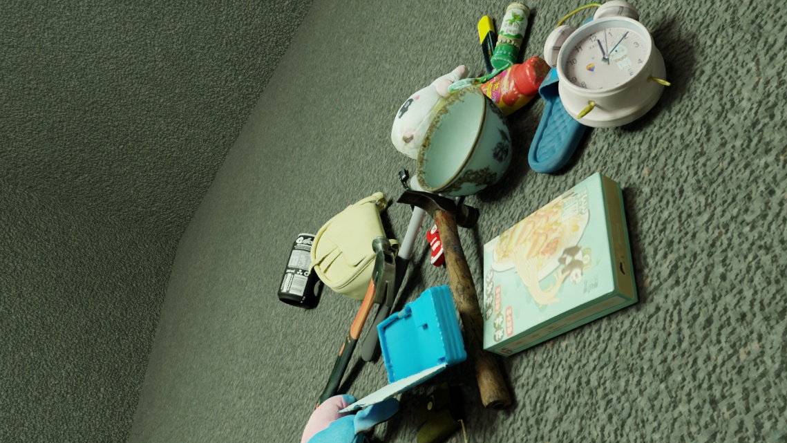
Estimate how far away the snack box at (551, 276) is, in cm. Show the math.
Edge pixels: (615, 181), (486, 350)
Physical size ≈ 23.5 cm
Size in the image = √((615 - 486)² + (350 - 181)²) = 213 px
Focal length ≈ 630 px
Depth = focal length × physical size / size in the image = 630 × 23.5 / 213 = 69.5 cm
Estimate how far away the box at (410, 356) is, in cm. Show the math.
Edge pixels: (339, 411), (464, 344)
Physical size ≈ 17.8 cm
Size in the image = √((464 - 339)² + (411 - 344)²) = 142 px
Depth = focal length × physical size / size in the image = 630 × 17.8 / 142 = 79.0 cm
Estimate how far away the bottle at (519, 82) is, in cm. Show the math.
Edge pixels: (492, 100), (549, 67)
Physical size ≈ 9.7 cm
Size in the image = √((549 - 492)² + (100 - 67)²) = 66 px
Depth = focal length × physical size / size in the image = 630 × 9.7 / 66 = 92.6 cm
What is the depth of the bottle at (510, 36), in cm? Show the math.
Edge pixels: (520, 2), (499, 72)
Physical size ≈ 11.4 cm
Size in the image = √((520 - 499)² + (72 - 2)²) = 73 px
Depth = focal length × physical size / size in the image = 630 × 11.4 / 73 = 98.4 cm
